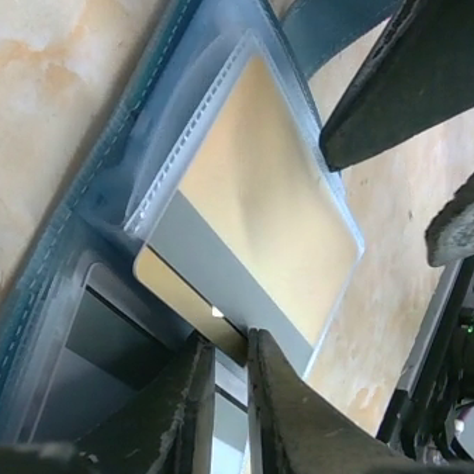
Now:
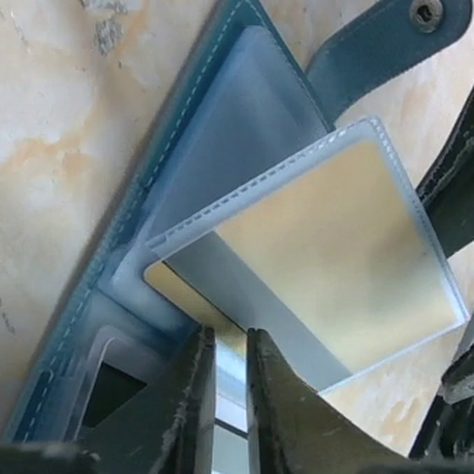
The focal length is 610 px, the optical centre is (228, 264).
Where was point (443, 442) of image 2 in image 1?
[404, 434]
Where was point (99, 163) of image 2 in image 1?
[82, 81]
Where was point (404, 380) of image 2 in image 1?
[367, 366]
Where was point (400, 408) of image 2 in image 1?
[364, 395]
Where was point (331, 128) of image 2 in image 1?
[305, 88]
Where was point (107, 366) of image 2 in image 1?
[91, 290]
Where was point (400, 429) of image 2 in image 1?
[364, 416]
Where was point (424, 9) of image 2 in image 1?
out of view
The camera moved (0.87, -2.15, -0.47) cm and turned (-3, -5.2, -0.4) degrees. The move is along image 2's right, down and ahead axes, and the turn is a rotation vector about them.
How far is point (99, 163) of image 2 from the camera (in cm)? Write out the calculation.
Match in image 1: (82, 81)
Lens distortion: small
Corrected for the turn = (82, 81) rotated by (3, 5.2, 0.4) degrees = (139, 48)
Shift in y = 48 - 163 = -115 px
Pixels from centre = 48 - 264 = -216 px
Depth = (focal length · move down - pixels from centre · move ahead) / shift = (610 · (-2.15) - (-216) · (-0.47)) / (-115) = (-1311.5 - 101.52) / (-115) = -1413.02 / (-115) = 12.3 cm
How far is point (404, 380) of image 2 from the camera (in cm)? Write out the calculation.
Match in image 1: (367, 366)
Lens distortion: small
Corrected for the turn = (367, 366) rotated by (3, 5.2, 0.4) degrees = (425, 337)
Shift in y = 337 - 380 = -43 px
Pixels from centre = 337 - 264 = 73 px
Depth = (focal length · move down - pixels from centre · move ahead) / shift = (610 · (-2.15) - 73 · (-0.47)) / (-43) = (-1311.5 - (-34.31)) / (-43) = -1277.19 / (-43) = 29.7 cm
